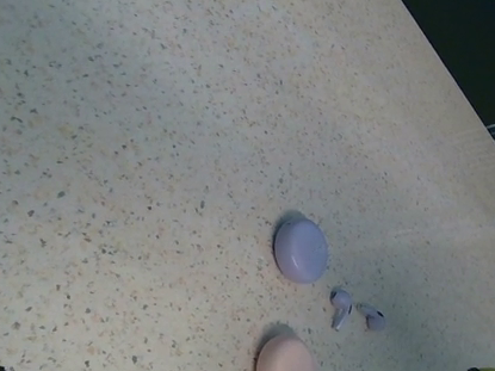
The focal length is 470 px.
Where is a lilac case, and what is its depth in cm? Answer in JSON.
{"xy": [299, 249], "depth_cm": 33.6}
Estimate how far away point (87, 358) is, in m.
0.235
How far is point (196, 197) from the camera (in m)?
0.301
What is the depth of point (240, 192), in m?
0.330
